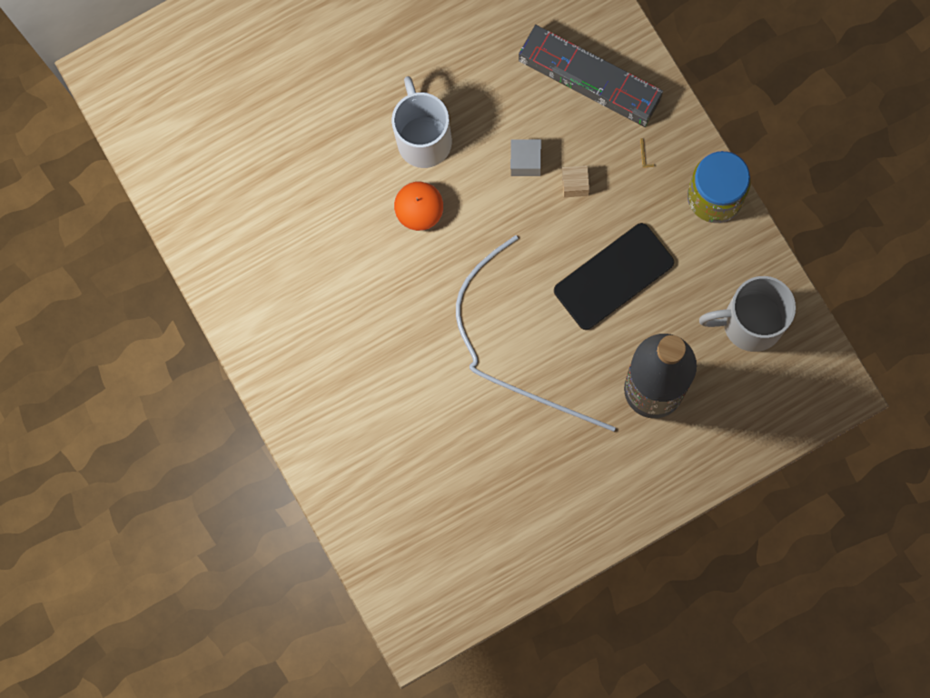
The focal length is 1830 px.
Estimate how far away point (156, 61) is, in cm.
243.4
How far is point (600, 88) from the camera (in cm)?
237.0
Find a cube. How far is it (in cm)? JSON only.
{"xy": [525, 157], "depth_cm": 235.3}
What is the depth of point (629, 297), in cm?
234.8
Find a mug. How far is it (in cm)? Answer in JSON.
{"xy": [756, 314], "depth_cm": 234.3}
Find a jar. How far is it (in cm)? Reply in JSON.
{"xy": [718, 186], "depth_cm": 227.7}
